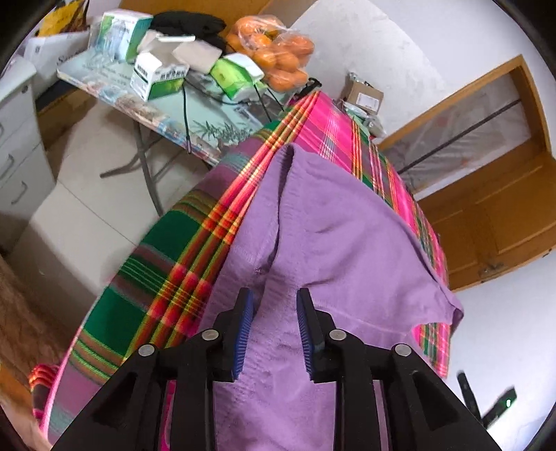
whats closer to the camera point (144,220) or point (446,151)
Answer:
point (144,220)
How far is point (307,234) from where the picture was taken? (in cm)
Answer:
20.1
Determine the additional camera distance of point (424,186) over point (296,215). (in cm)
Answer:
142.9
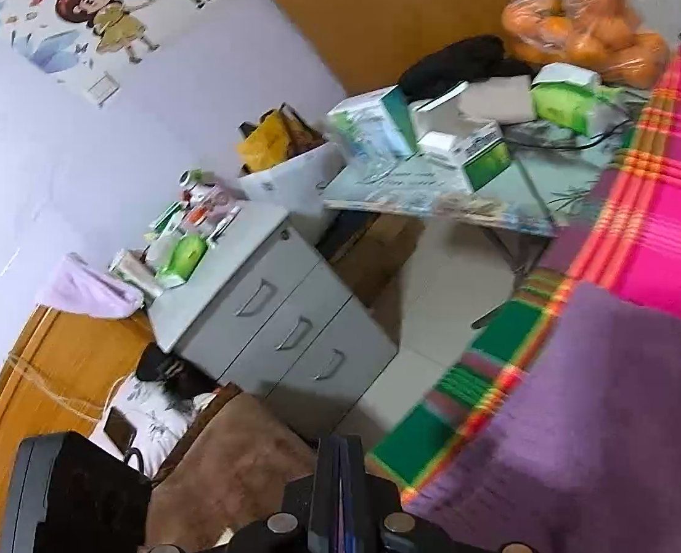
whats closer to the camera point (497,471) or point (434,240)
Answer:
point (497,471)
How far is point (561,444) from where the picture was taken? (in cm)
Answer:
13.2
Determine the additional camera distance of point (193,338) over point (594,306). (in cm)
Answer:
62.3
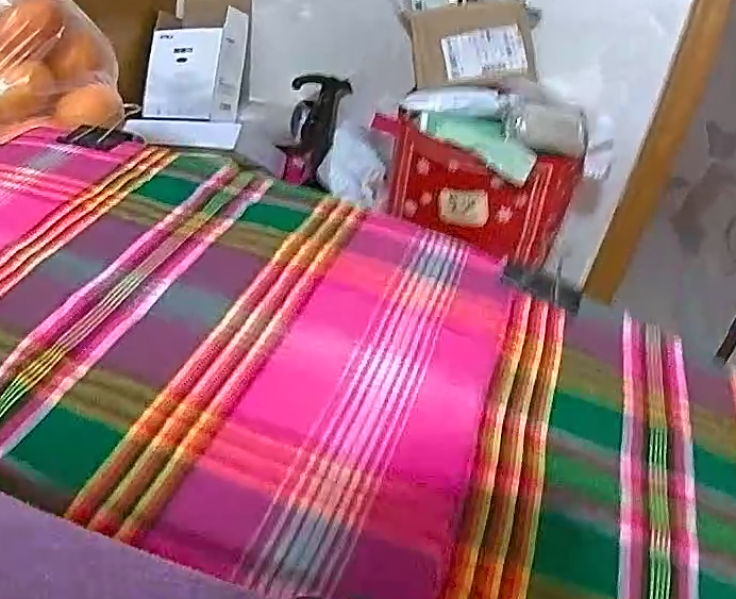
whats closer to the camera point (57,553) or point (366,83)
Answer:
point (57,553)
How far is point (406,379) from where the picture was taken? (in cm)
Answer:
29.1
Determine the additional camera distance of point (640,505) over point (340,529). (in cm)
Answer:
3.5
